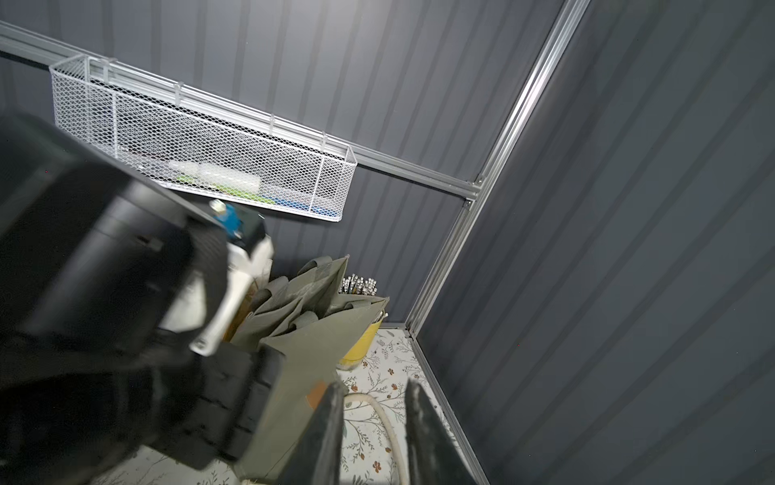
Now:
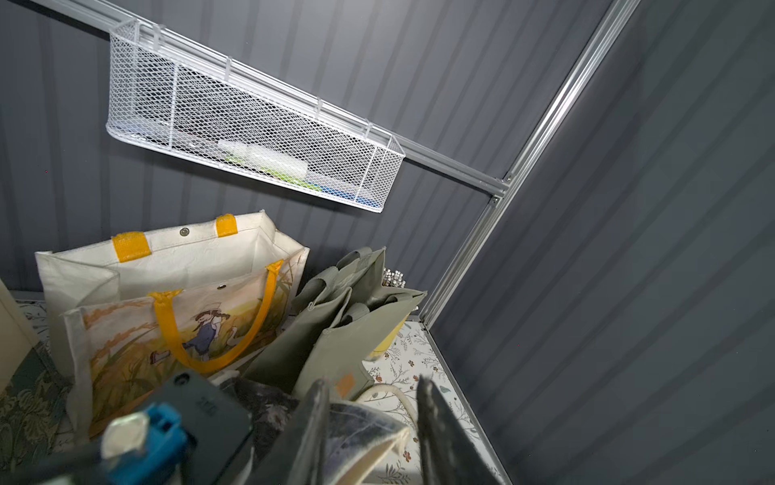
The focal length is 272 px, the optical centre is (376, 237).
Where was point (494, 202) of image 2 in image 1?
[468, 205]
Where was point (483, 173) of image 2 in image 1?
[453, 177]
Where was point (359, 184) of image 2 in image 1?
[314, 195]
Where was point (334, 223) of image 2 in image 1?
[304, 233]
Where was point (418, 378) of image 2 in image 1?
[401, 385]
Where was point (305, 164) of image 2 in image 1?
[257, 178]
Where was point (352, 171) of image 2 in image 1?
[305, 182]
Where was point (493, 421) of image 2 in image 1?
[476, 428]
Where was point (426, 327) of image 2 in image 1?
[412, 335]
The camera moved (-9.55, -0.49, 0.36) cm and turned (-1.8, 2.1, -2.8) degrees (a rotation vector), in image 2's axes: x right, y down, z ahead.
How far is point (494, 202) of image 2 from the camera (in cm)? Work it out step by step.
Same point in image 1: (468, 205)
Lens distortion: small
Without the rotation = (468, 205) rotated by (1.8, -2.1, 2.8) degrees = (459, 201)
Parallax in x = 459 - 494 = -35 px
Pixels from centre = 459 - 376 = 83 px
Depth = (focal length * move right - pixels from centre * move ahead) / parallax = (272 * (-9.55) - 83 * 0.36) / (-35) = (-2597.6 - 29.88) / (-35) = -2627.48 / (-35) = 75.1 cm
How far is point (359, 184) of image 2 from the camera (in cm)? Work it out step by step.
Same point in image 1: (314, 195)
Lens distortion: small
Without the rotation = (314, 195) rotated by (1.8, -2.1, 2.8) degrees = (305, 183)
Parallax in x = 305 - 359 = -54 px
Pixels from centre = 305 - 376 = -71 px
Depth = (focal length * move right - pixels from centre * move ahead) / parallax = (272 * (-9.55) - (-71) * 0.36) / (-54) = (-2597.6 - (-25.56)) / (-54) = -2572.04 / (-54) = 47.6 cm
